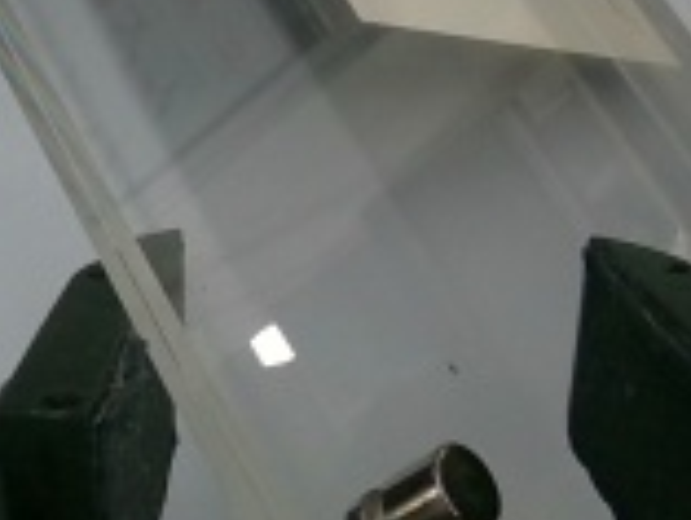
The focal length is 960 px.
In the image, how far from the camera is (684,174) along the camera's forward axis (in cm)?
24.1

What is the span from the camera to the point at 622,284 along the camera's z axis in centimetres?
9.2

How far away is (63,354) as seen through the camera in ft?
0.262

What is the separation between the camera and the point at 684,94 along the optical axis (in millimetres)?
261

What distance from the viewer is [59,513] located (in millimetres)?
71

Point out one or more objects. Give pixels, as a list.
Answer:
- short metal stud (420, 508)
- plate (90, 11)

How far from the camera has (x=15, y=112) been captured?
0.159 meters

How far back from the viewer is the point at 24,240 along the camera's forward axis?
5.83 inches
